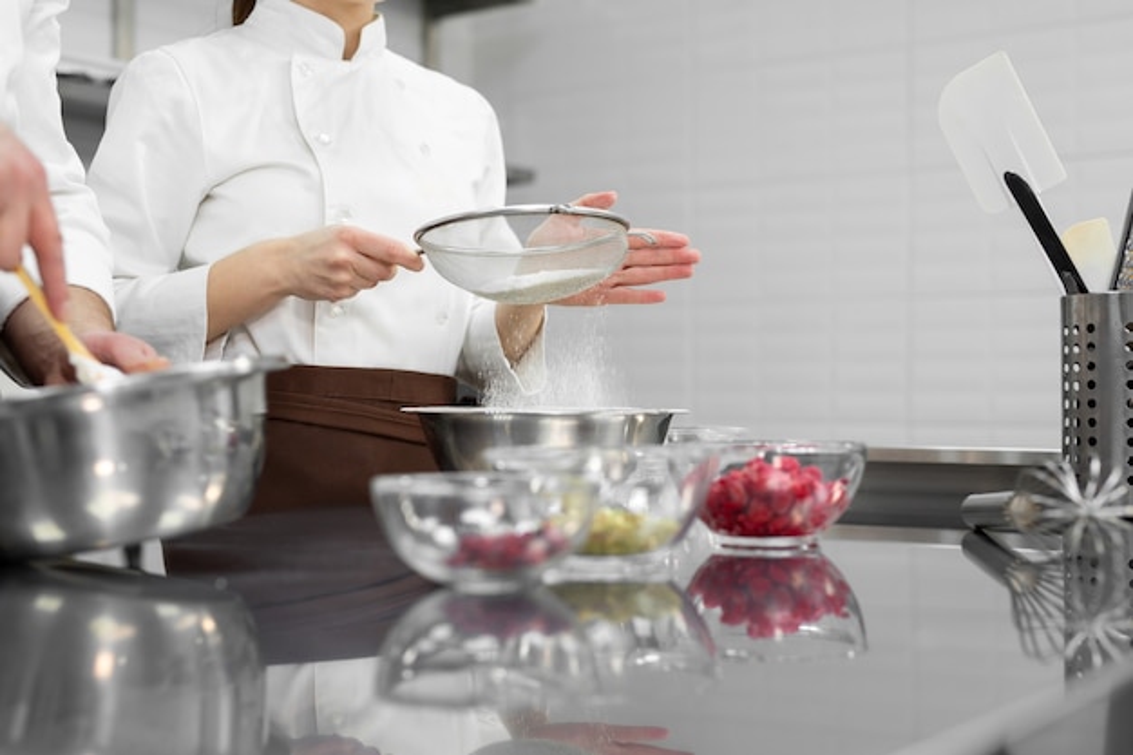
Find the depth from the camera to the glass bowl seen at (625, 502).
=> Maybe 51.6 in.
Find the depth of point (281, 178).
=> Maybe 83.4 in.
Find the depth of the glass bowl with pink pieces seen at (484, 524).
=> Maybe 47.2 in.
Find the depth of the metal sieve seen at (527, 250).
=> Maybe 70.5 in.
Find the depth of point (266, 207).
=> Maybe 83.0 in.
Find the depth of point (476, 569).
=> Maybe 48.3 in.
